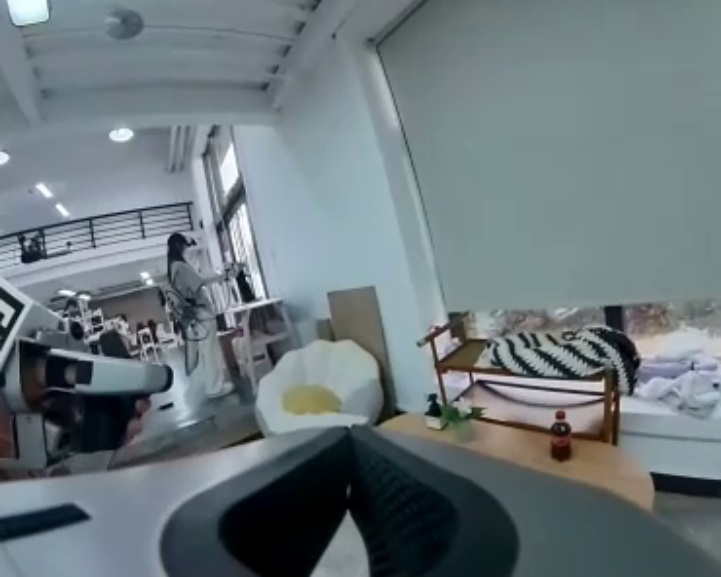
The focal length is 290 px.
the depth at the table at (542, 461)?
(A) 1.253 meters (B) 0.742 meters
B
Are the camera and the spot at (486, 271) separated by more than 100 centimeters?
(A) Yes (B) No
A
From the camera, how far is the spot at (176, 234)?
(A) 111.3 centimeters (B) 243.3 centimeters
B
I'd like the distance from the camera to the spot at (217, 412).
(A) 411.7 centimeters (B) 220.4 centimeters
B
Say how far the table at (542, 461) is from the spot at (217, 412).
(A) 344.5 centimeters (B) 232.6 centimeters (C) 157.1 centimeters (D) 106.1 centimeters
B
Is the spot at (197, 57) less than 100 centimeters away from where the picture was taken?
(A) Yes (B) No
B
